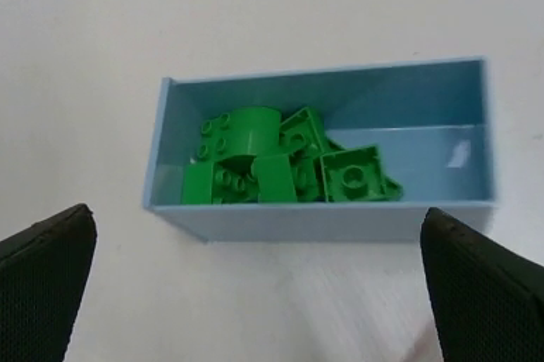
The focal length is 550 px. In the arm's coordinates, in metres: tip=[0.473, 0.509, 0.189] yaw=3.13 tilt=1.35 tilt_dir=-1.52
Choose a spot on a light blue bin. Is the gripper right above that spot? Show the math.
Light blue bin: at (422, 109)
Where the gripper would land: (347, 323)
Gap right in the picture ≈ 0.051 m
Gap up in the picture ≈ 0.111 m
Picture right, in the arm's axes = (cos(yaw), sin(yaw)) = (cos(3.13), sin(3.13)) = (-1.000, 0.012)
Picture up, in the arm's axes = (-sin(yaw), cos(yaw)) = (-0.012, -1.000)
Move = gap right × picture right + gap up × picture up = 0.051 × (-1.000, 0.012) + 0.111 × (-0.012, -1.000) = (-0.052, -0.110) m
New position = tip + move = (0.473, 0.509) + (-0.052, -0.110) = (0.421, 0.399) m
Length of the move = √((-0.052)² + (-0.110)²) = 0.122 m
Lined up (within 0.02 m)? 0.122 ≥ 0.02, so no
